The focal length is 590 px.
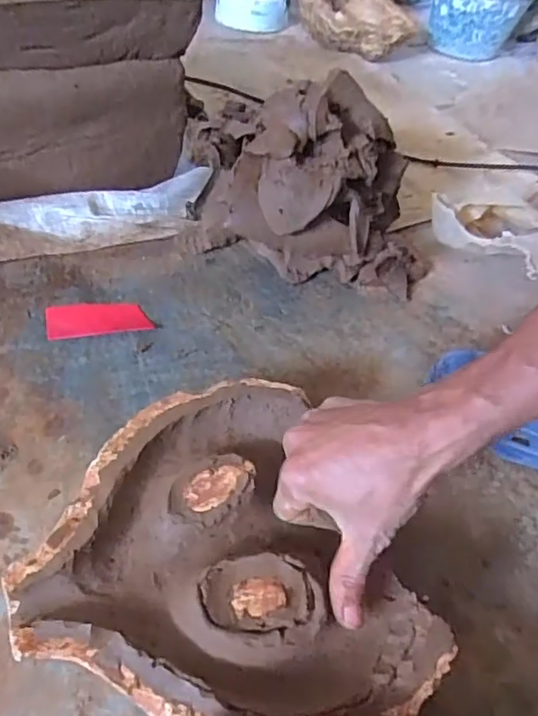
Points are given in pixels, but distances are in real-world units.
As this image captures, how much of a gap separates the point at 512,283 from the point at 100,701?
69.2 cm

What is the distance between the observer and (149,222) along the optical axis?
751 mm

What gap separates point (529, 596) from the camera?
0.51 meters

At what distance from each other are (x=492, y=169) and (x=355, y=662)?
83.6 centimetres

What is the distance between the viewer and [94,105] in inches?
27.51

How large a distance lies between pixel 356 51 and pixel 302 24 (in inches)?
6.09

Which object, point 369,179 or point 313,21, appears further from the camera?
point 313,21

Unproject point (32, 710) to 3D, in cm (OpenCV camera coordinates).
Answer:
(-15.6, 23.3, 36.7)

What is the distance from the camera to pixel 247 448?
1.660 feet

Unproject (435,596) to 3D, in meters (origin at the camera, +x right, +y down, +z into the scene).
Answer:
(0.132, 0.194, 0.492)

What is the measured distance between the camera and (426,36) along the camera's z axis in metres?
1.40

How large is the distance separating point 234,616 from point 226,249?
0.48 m

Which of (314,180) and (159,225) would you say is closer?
(314,180)

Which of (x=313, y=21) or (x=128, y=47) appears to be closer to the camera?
(x=128, y=47)

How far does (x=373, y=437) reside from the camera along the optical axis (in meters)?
0.40

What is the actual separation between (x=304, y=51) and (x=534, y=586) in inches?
43.69

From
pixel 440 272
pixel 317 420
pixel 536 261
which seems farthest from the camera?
pixel 440 272

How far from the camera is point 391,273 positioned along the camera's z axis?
75.4 centimetres

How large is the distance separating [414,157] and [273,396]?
638 millimetres

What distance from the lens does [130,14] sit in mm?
632

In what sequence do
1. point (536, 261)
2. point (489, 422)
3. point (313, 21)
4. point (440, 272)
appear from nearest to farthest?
point (489, 422)
point (536, 261)
point (440, 272)
point (313, 21)

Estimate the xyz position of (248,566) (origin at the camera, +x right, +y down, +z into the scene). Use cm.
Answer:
(-1.6, 14.5, 40.6)

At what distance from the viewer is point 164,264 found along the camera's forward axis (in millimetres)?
706
